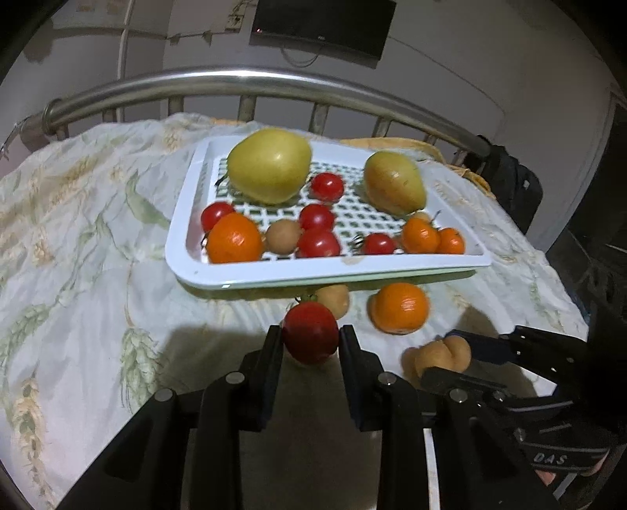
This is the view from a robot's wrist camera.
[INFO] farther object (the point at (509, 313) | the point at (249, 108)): the point at (249, 108)
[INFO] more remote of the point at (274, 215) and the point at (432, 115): the point at (432, 115)
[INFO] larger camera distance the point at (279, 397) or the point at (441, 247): the point at (441, 247)
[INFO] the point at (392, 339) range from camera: 15.7 cm
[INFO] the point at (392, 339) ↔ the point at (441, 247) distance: 11.7 cm
